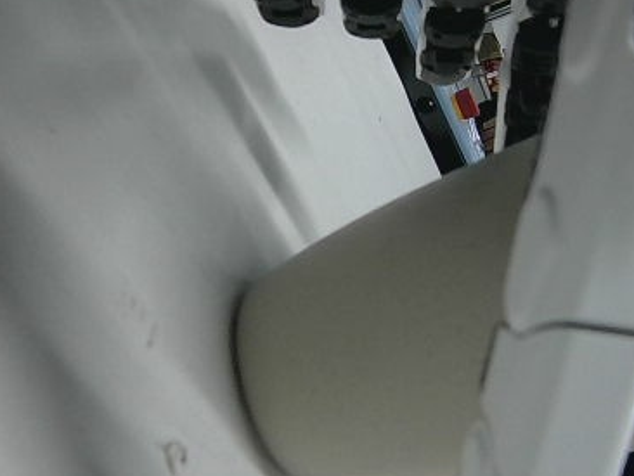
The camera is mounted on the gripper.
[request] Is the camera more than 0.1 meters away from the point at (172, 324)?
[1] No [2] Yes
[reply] 2
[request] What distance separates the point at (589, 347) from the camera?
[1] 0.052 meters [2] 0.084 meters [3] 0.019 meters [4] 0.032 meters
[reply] 2
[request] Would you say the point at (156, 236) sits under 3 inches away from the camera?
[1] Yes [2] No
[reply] 2
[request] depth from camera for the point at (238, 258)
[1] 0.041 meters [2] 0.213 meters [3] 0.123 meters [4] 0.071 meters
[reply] 2
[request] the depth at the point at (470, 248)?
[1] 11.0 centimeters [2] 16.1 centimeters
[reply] 2
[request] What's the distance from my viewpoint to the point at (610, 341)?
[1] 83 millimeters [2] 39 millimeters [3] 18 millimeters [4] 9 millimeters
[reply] 1
